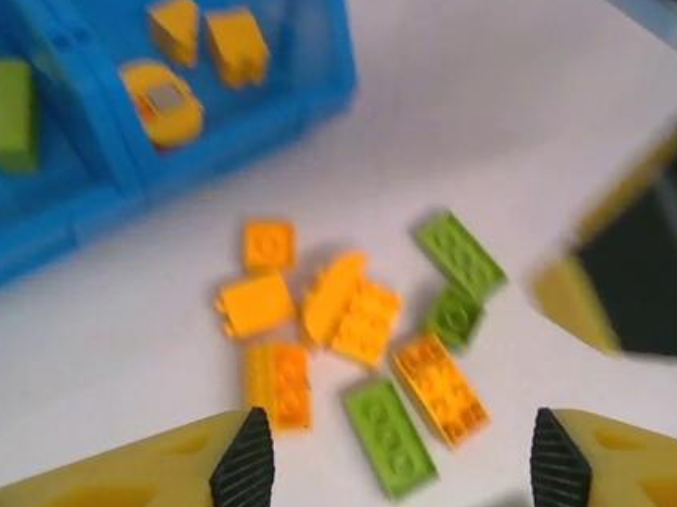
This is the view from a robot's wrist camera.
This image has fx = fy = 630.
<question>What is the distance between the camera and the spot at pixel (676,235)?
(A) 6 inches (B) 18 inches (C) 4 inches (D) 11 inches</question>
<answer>(A) 6 inches</answer>
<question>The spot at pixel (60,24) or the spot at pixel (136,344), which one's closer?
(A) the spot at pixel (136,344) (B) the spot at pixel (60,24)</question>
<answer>(B) the spot at pixel (60,24)</answer>
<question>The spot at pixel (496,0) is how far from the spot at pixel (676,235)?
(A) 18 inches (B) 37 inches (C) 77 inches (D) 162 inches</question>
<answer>(A) 18 inches</answer>
